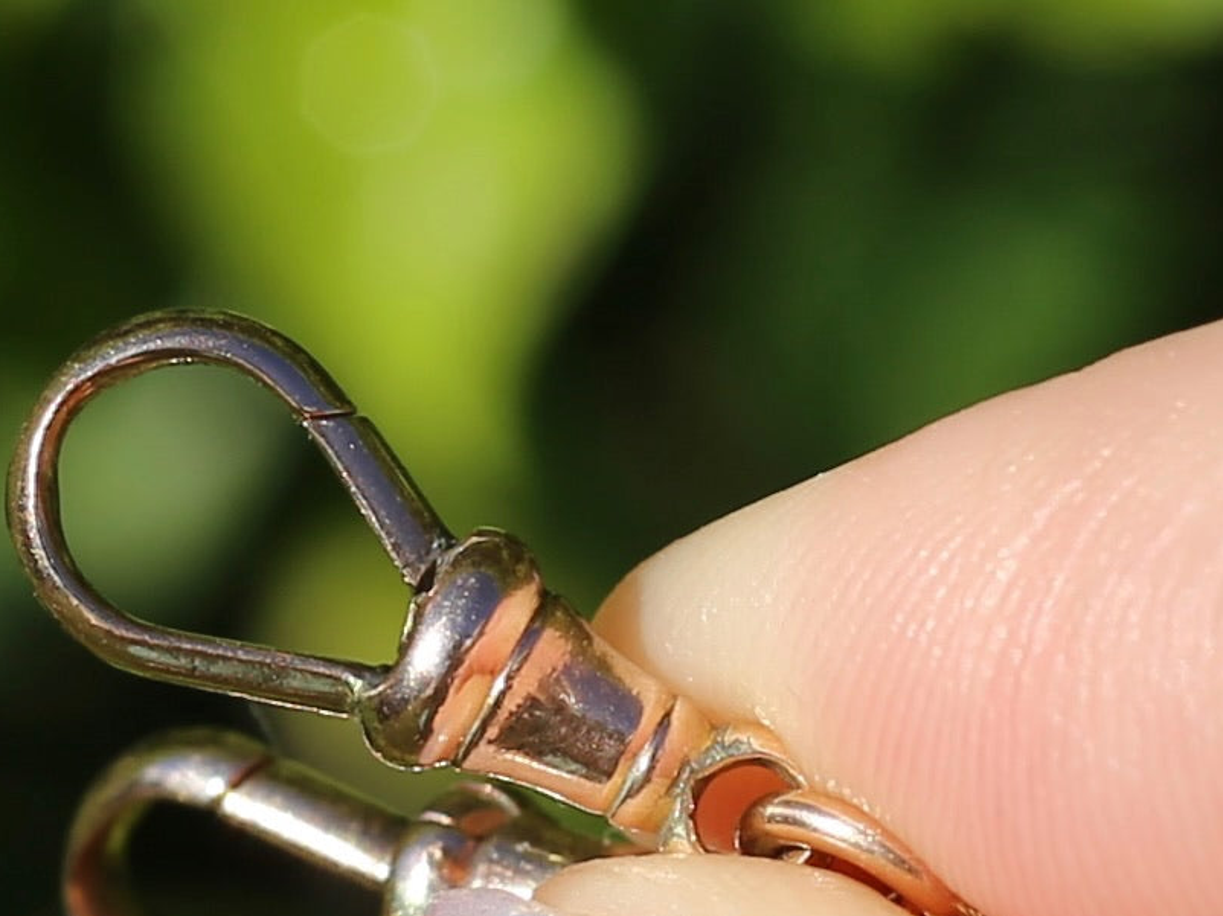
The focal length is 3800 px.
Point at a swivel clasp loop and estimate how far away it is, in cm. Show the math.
Pixel: (314, 839)
Endpoints: (64, 906), (595, 846)
Size in the image = sqrt((595 - 64)^2 + (906 - 846)^2) = 534 px
True size: about 1.3 cm
Depth = focal length * true size / size in the image = 3800 * 1.3 / 534 = 9.3 cm
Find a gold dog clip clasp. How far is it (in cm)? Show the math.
Pixel: (455, 630)
Endpoints: (34, 407), (786, 784)
Size in the image = sqrt((786 - 34)^2 + (784 - 407)^2) = 841 px
True size: about 2.0 cm
Depth = focal length * true size / size in the image = 3800 * 2.0 / 841 = 9.0 cm
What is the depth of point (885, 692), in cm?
9.1
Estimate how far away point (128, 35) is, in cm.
12.6
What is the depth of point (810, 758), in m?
0.093
